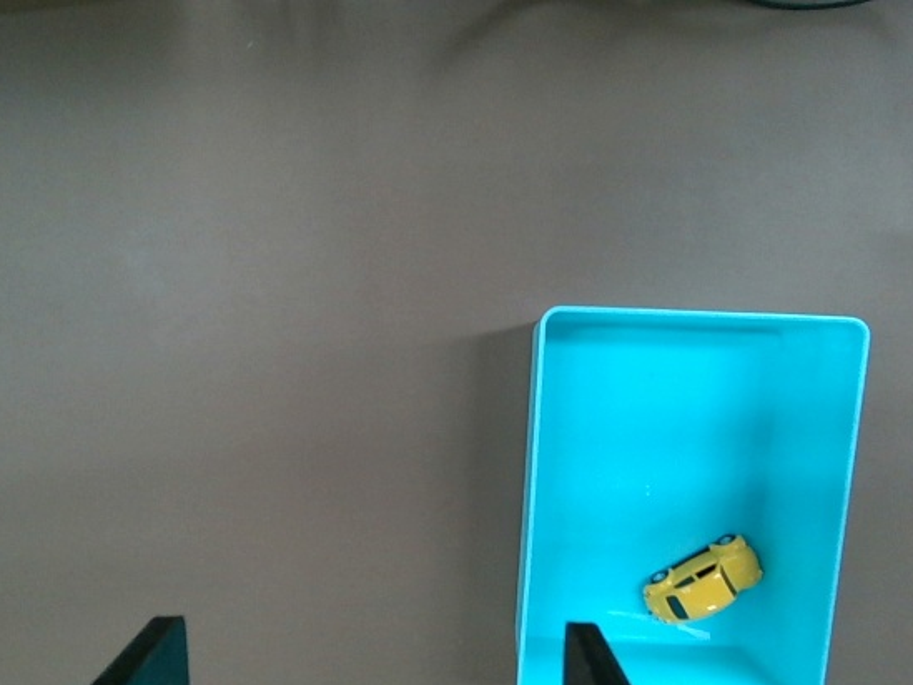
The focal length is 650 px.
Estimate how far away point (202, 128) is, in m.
0.561
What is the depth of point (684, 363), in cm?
57.1
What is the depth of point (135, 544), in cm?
61.2
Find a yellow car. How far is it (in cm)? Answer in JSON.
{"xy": [697, 586], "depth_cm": 55.8}
